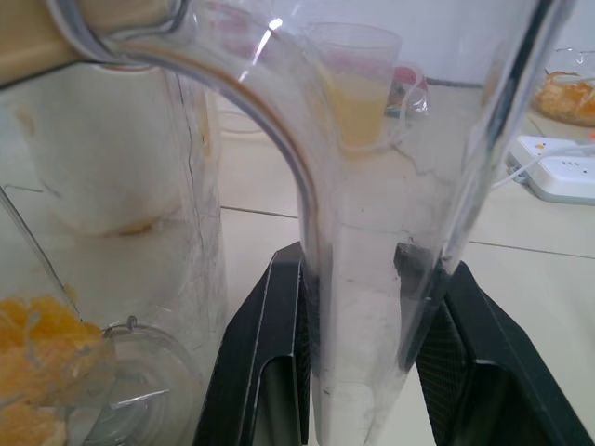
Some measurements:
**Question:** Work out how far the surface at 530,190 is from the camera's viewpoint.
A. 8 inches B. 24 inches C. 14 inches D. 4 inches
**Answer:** C. 14 inches

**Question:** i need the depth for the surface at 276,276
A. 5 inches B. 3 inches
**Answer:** B. 3 inches

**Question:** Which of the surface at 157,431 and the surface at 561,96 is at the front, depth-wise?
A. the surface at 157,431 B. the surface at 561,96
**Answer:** A. the surface at 157,431

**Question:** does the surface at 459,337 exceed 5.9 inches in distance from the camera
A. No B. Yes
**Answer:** A. No

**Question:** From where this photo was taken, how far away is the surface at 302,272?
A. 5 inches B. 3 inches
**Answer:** B. 3 inches

